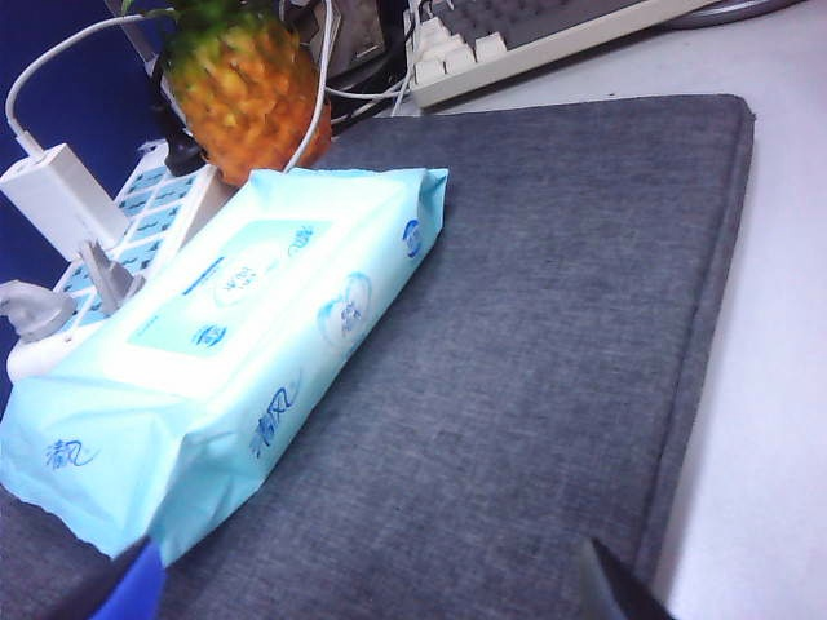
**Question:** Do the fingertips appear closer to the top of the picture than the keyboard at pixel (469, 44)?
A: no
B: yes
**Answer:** A

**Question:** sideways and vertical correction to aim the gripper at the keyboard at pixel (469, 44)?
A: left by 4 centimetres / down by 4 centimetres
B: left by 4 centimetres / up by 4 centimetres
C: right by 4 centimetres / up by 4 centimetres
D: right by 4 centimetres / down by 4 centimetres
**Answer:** C

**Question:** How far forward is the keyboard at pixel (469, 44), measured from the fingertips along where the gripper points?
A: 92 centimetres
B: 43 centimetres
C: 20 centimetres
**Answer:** B

